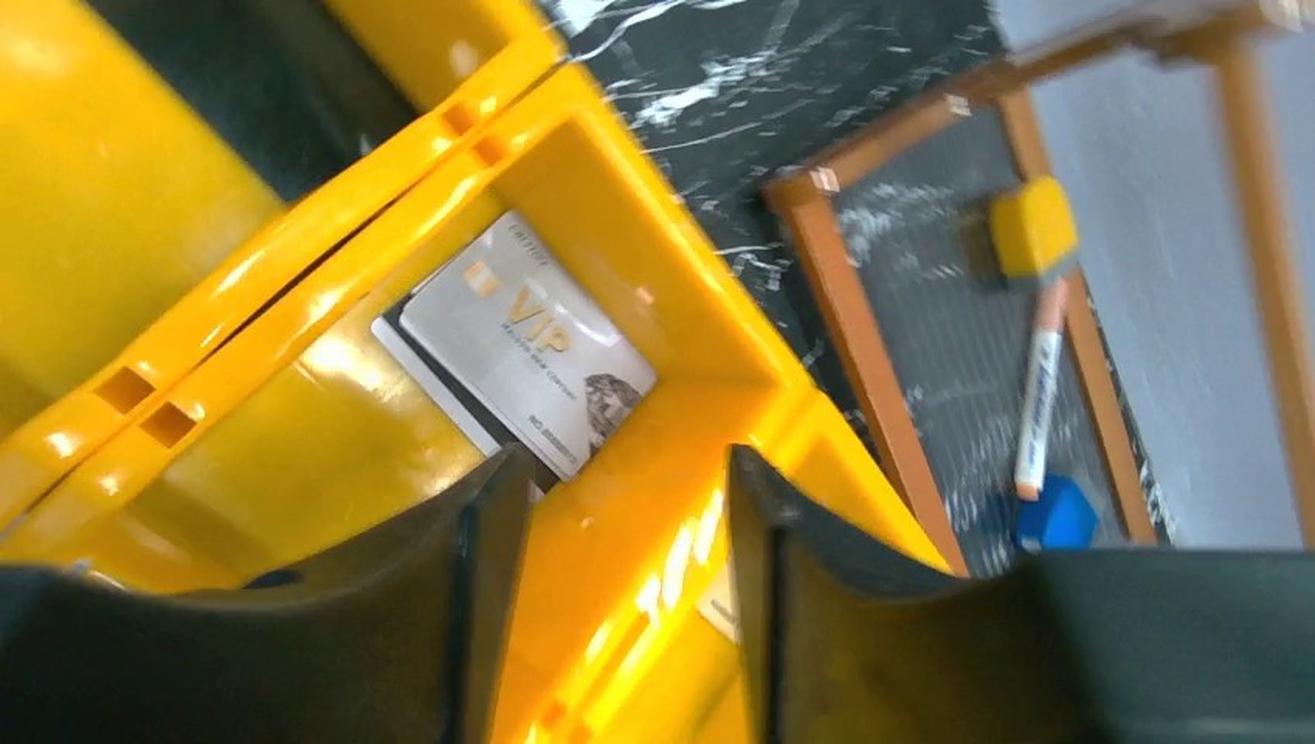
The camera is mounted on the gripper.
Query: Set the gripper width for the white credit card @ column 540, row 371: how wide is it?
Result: The white credit card @ column 540, row 371: about 8.6 centimetres.
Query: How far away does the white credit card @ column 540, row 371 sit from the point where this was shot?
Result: 24.1 centimetres from the camera.
